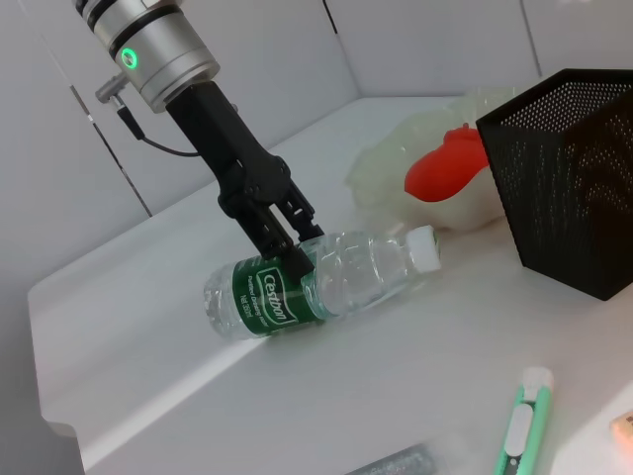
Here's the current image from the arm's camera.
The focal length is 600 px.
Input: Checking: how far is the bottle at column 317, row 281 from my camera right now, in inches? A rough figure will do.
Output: 16
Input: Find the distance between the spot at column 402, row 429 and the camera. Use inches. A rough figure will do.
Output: 13
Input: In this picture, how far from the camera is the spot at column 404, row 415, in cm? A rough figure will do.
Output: 33
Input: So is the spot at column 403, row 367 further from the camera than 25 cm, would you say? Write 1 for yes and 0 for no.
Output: 1
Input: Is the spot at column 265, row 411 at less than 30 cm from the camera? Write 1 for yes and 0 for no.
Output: 0
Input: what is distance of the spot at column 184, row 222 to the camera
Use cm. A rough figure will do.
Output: 82
